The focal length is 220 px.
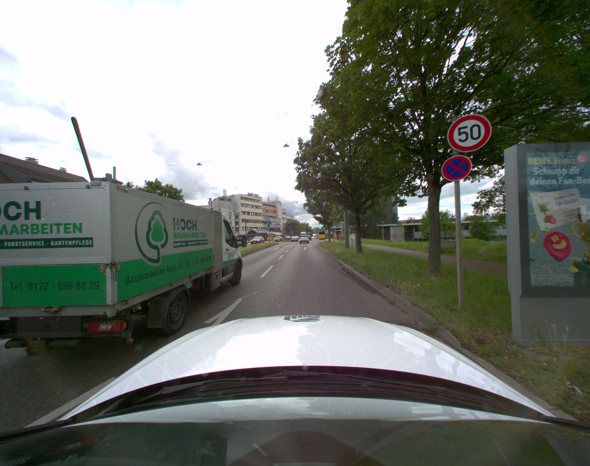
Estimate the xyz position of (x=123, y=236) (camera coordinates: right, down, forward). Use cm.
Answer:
(-188, 5, 236)

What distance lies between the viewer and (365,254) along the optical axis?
13.1 m

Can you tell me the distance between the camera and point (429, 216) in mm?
6369

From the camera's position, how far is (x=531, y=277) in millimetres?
2888

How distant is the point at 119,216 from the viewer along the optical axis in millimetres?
2323

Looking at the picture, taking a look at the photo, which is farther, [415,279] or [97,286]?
[415,279]

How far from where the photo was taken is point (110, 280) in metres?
2.18

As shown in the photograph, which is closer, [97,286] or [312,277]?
[97,286]

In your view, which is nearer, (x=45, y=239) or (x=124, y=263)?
(x=45, y=239)

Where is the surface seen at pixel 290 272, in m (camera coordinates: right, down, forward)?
(-0.34, 1.61, 8.87)

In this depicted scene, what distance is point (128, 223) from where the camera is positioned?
246 centimetres

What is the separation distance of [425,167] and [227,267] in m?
6.34

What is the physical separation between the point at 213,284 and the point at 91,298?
10.3ft

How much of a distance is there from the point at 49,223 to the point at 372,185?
42.2 feet

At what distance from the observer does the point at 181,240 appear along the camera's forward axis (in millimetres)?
3493

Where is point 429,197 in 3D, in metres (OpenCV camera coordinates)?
(3.79, -0.99, 6.43)

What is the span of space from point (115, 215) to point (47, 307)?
3.09 feet

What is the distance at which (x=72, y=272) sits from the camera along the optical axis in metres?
1.82

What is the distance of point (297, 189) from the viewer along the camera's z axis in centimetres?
1536

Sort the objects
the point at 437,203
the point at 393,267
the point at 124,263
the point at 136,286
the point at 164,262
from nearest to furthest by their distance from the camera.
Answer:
the point at 124,263 → the point at 136,286 → the point at 164,262 → the point at 437,203 → the point at 393,267

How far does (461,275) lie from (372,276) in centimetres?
235

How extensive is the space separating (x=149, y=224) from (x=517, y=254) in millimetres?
4770

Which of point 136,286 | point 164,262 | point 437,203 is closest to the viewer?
point 136,286
